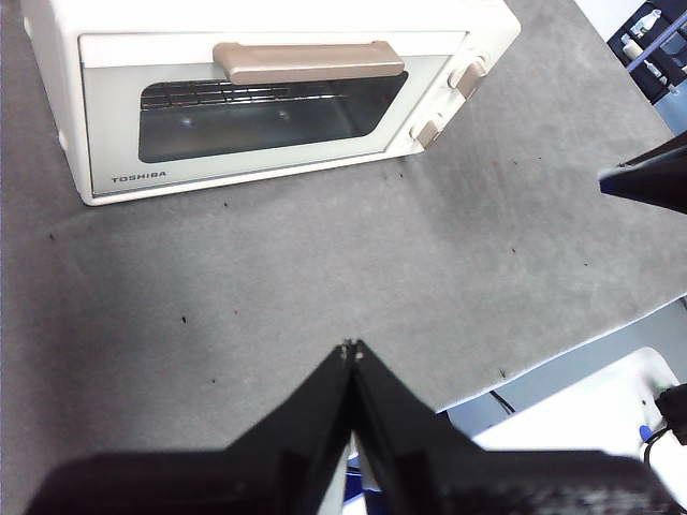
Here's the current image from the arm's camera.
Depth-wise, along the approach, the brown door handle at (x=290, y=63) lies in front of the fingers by 8.9 inches.
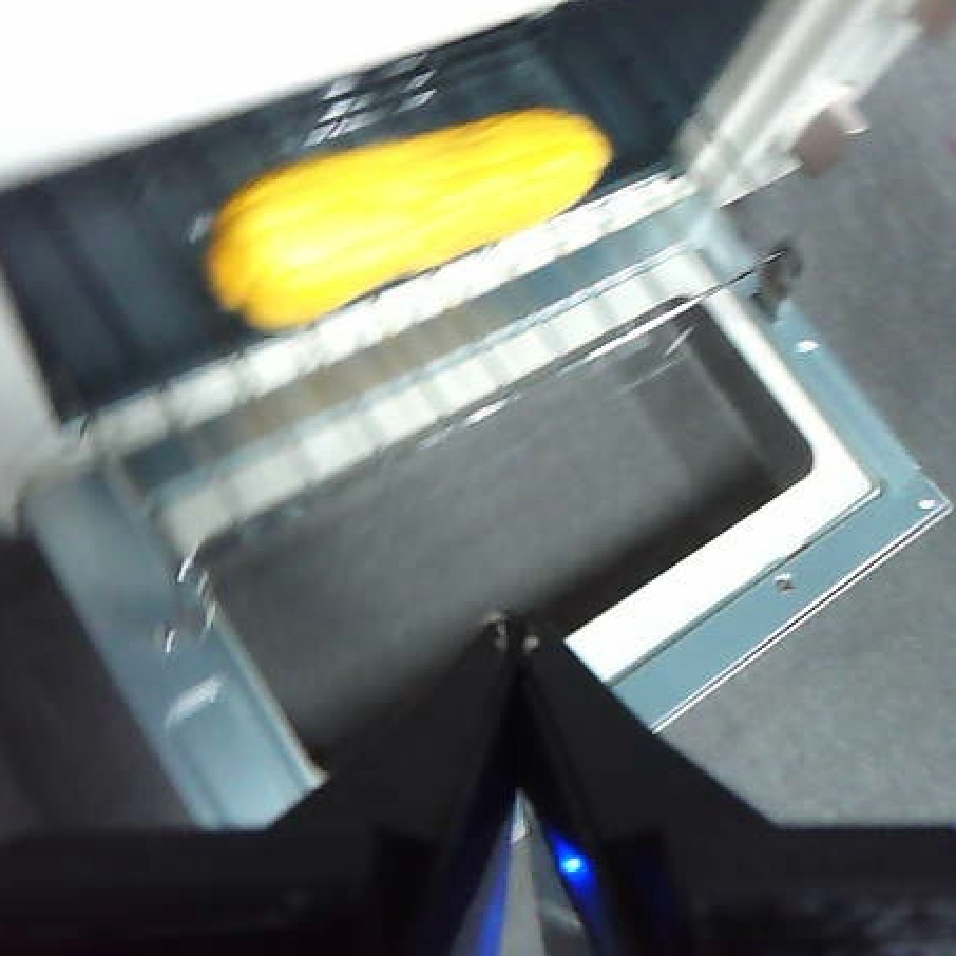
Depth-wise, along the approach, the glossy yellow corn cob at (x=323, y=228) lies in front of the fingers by 6.3 inches.
